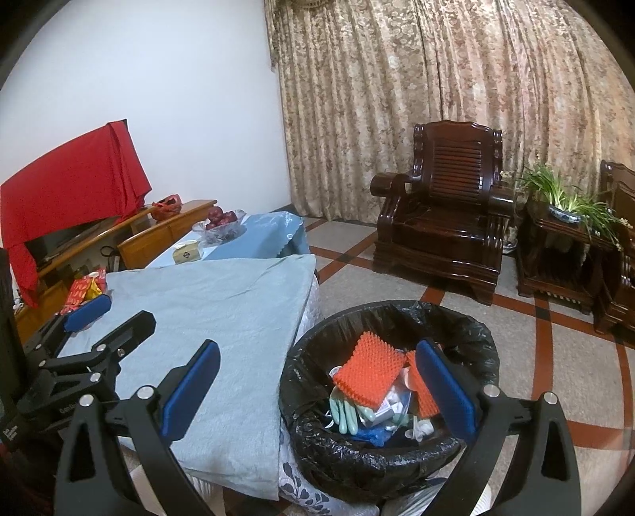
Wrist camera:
is the cloth at <222, 301> more distant from the lens than the pale green glove at <345, 409>
Yes
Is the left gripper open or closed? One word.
Open
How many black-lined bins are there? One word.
One
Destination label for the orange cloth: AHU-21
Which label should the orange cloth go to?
The orange cloth should go to AHU-21.
please estimate depth for point <352, 243>
Answer in feet. Number only.
6.7
For this photo, is point <353, 284> or the bin at <472, 330> closer to the camera?
bin at <472, 330>
Estimate depth: point <222, 150>. Answer in feet. Number only.
6.6
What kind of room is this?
A living room
